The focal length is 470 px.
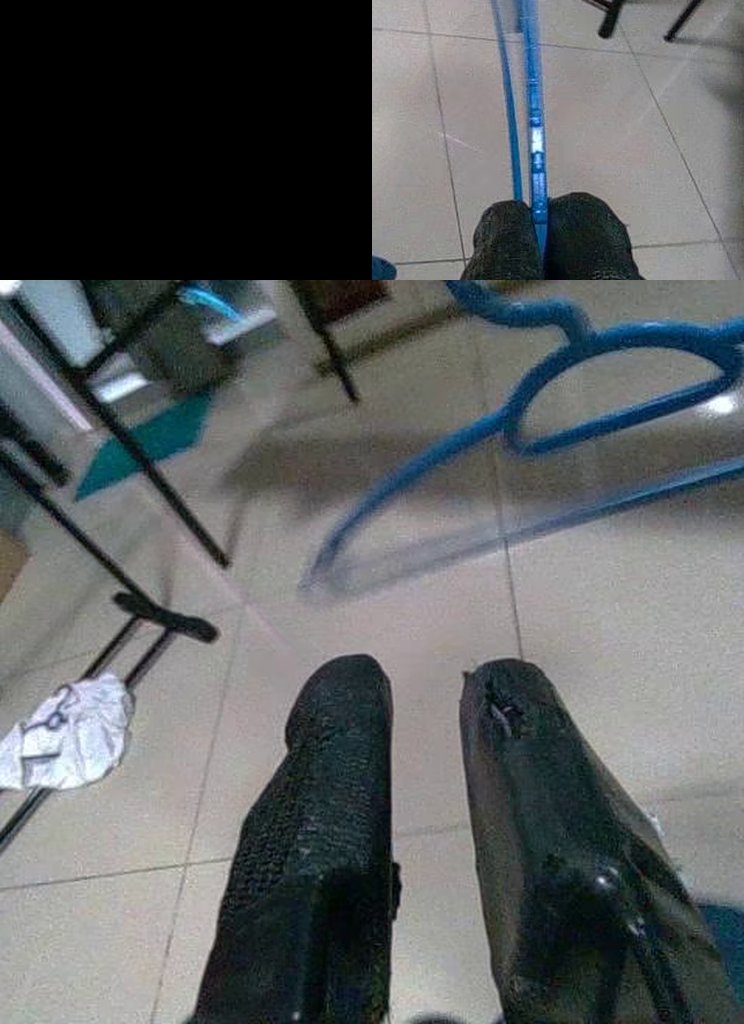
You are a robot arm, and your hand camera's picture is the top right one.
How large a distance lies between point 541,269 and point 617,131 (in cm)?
96.9

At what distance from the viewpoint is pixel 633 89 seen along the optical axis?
1.12 meters

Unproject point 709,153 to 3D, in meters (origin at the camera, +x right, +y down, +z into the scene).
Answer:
(0.333, 0.032, 1.085)

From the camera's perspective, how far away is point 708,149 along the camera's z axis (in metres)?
1.09

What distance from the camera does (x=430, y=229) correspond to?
2.464 ft

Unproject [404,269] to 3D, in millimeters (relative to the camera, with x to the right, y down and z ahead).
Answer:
(-240, 203, 695)

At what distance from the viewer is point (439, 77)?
3.097ft

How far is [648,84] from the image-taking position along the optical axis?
3.783 feet

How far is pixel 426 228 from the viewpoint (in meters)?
0.75

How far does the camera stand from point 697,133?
1110mm

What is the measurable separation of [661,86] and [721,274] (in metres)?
0.47

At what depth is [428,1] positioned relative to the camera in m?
1.06

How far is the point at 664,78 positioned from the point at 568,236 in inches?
45.33

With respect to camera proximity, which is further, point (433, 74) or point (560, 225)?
point (433, 74)

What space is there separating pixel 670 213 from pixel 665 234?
0.165 ft

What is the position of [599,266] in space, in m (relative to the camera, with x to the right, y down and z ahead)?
(0.006, 0.019, 0.069)

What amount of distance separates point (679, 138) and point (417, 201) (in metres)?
0.60

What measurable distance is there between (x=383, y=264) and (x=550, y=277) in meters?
0.67

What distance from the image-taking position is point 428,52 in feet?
3.19
